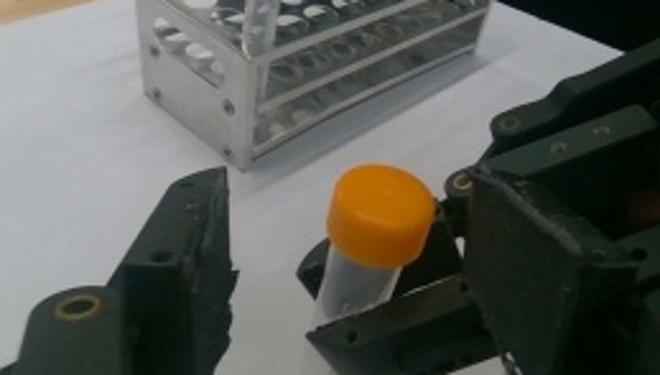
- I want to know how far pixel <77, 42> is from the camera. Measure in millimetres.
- 391 mm
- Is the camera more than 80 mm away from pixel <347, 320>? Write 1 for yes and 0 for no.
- 1
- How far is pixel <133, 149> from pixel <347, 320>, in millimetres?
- 229 mm
